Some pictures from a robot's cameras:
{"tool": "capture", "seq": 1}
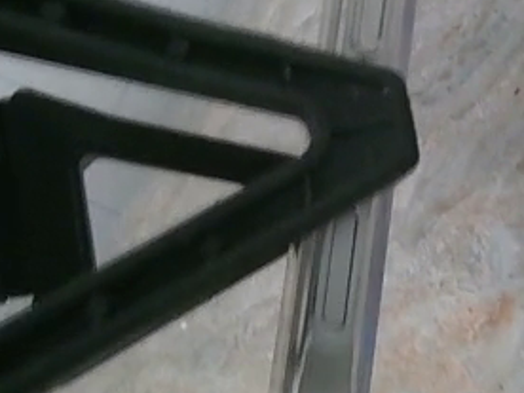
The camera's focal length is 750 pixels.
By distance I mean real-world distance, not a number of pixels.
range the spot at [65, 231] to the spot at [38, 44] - 0.09 m
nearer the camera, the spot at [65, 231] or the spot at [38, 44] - The spot at [38, 44]
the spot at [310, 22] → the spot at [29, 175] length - 0.33 m
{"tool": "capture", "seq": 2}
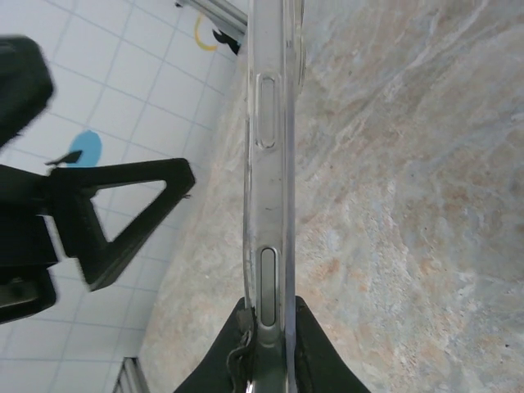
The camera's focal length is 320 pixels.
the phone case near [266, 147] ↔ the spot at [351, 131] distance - 0.24 m
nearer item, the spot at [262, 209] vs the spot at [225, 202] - The spot at [262, 209]
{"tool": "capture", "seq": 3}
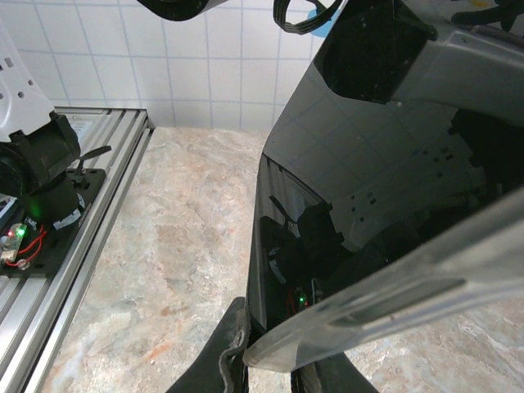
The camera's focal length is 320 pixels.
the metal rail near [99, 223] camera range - 0.45 m
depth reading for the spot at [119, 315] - 0.34 m
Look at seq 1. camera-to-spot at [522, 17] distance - 0.31 m
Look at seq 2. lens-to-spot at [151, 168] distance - 0.16 m
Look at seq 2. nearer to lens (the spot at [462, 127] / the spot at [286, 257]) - The spot at [286, 257]
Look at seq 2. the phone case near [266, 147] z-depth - 0.08 m
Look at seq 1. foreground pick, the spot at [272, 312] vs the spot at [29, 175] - The spot at [29, 175]
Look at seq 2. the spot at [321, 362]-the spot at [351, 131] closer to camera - The spot at [321, 362]
